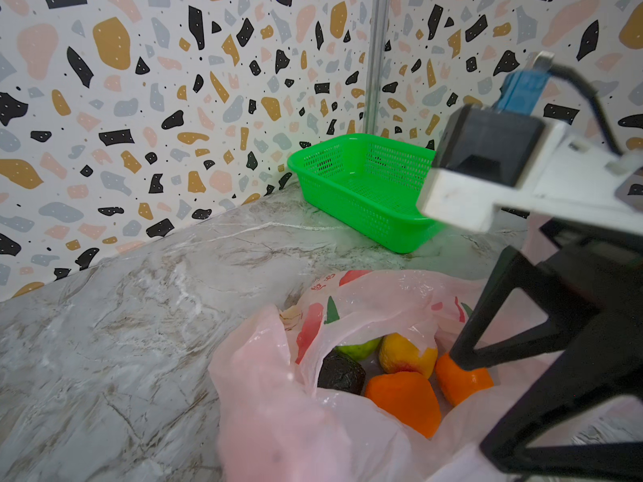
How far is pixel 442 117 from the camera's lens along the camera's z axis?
2.449 ft

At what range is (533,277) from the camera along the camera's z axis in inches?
6.74

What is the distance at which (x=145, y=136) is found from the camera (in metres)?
0.49

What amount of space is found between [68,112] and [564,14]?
869 millimetres

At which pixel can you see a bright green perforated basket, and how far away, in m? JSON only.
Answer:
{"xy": [363, 209], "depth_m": 0.509}

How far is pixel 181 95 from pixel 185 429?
533mm

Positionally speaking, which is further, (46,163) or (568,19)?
(568,19)

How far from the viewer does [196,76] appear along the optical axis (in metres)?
0.52

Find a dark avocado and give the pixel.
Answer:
(340, 373)

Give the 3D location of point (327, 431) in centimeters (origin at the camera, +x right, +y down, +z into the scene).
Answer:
(0.3, 10.2, 15.1)

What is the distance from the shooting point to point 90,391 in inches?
12.03

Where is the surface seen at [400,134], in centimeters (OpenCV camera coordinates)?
(23.0, -29.6, 85.2)

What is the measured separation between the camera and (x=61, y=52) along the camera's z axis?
37.9cm

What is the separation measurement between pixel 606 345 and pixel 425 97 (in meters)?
0.78

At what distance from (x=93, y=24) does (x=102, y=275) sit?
38.5 cm

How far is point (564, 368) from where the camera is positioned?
0.378 ft

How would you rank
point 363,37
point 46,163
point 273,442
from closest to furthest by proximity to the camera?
1. point 273,442
2. point 46,163
3. point 363,37

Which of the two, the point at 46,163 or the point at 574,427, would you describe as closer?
the point at 574,427

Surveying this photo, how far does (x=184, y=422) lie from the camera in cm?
28.7
